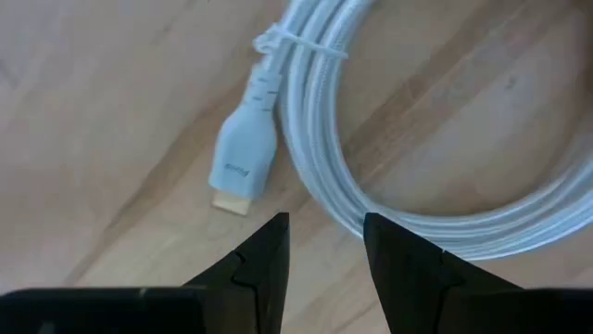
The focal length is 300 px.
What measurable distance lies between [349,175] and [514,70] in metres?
0.069

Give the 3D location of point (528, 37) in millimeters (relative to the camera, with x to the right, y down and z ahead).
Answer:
(78, -45, 100)

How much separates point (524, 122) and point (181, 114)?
12.7 centimetres

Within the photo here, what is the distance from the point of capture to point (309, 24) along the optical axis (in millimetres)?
95

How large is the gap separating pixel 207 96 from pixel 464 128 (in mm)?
95

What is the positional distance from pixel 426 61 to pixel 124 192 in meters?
0.122

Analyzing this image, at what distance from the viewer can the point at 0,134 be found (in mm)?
106

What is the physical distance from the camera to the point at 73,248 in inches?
4.97

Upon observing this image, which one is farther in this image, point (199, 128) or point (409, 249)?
point (199, 128)

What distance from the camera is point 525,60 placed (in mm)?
103

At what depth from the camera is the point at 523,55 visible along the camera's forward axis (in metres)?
0.103

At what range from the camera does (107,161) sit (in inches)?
4.39

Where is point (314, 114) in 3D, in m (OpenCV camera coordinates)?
(0.005, -0.019, 0.104)

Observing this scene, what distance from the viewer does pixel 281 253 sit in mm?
81

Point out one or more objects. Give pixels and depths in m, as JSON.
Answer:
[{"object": "coil", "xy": [319, 130], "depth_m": 0.104}]

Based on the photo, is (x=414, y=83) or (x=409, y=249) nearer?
(x=409, y=249)

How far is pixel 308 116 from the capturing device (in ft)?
0.342
